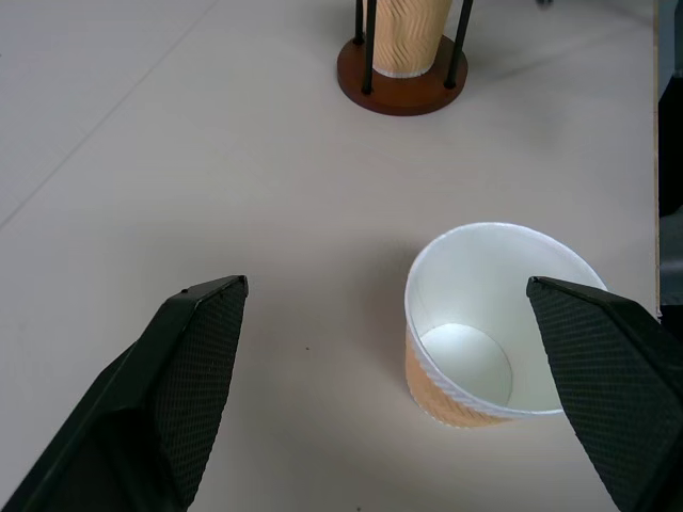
The surface at (376, 253) — depth? Answer in cm.
25.2 centimeters
Camera distance of the surface at (592, 61)? Answer in cm.
32.8 centimeters
Judging from the image, how far is the surface at (376, 253) from the surface at (82, 171)? Answer in cm.
20.6 centimeters
How far off is the surface at (480, 127) from whoever took this picture? Answer in cm.
29.7 centimeters
Work out how far the surface at (480, 127) is from the surface at (536, 59). Answer in cm.
8.9 centimeters
Order the surface at (82, 171) and the surface at (536, 59) by distance to the camera: which is closest?
The surface at (82, 171)
What's the depth to the surface at (232, 351)? Answer in cm.
9.1 centimeters
